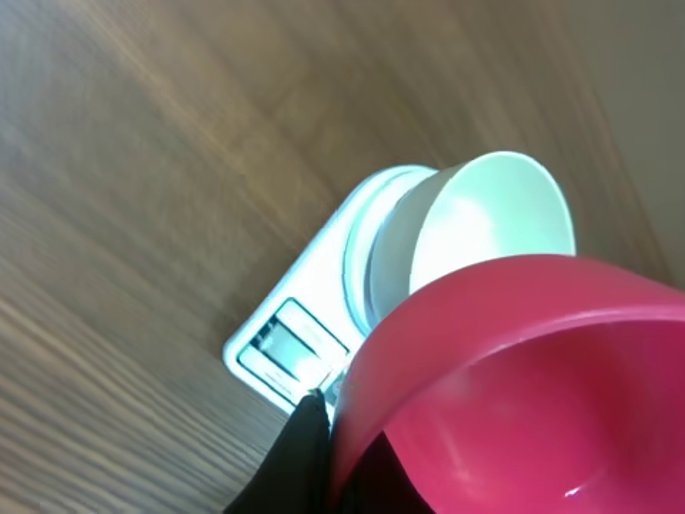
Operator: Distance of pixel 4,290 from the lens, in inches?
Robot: 9.4 in
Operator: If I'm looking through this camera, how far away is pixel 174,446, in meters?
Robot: 0.294 m
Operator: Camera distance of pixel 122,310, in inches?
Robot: 10.6 in
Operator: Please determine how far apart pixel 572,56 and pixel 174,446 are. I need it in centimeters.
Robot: 52.9 cm
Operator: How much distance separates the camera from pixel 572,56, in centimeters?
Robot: 49.6 cm
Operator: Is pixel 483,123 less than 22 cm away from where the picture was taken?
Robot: No
